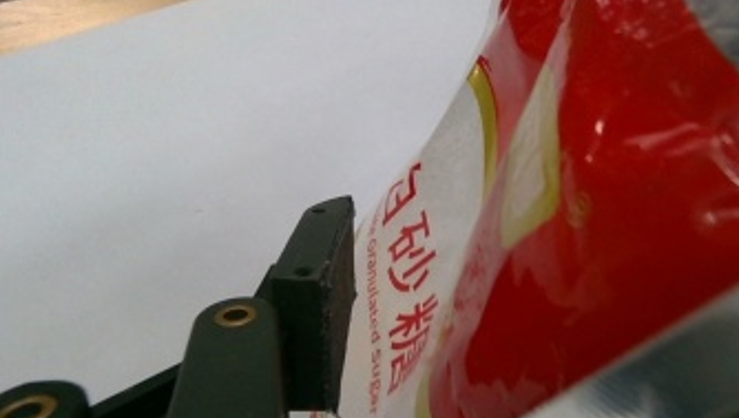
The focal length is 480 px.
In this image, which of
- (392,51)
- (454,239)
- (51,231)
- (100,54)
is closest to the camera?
(454,239)

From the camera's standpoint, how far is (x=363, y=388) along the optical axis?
133 mm

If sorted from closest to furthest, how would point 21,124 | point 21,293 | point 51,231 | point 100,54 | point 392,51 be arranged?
point 21,293, point 51,231, point 21,124, point 100,54, point 392,51

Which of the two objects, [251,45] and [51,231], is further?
[251,45]

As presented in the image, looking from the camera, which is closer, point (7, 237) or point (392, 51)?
point (7, 237)

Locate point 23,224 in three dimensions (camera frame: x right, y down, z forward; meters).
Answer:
(-0.162, 0.008, 0.234)

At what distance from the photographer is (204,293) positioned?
230mm

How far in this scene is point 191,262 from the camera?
0.24 m

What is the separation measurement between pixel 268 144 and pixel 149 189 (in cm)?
7.1

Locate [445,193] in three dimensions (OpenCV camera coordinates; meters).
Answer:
(0.021, -0.004, 0.131)

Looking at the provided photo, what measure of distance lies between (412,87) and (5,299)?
26.9 centimetres

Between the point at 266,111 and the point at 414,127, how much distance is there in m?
0.10

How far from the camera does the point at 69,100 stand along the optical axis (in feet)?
0.94

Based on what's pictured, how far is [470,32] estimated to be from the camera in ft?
1.36

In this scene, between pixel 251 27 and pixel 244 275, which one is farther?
pixel 251 27

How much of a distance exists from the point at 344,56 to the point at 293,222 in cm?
15.6

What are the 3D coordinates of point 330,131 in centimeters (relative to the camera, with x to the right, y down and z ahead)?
(-2.4, -4.9, 31.1)

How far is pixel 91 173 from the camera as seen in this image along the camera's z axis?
0.26 meters

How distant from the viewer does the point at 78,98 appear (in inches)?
11.35

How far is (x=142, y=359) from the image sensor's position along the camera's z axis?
207mm

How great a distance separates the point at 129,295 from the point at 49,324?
0.103ft

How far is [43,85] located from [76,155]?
60 millimetres

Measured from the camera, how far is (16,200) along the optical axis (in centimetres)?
24.2
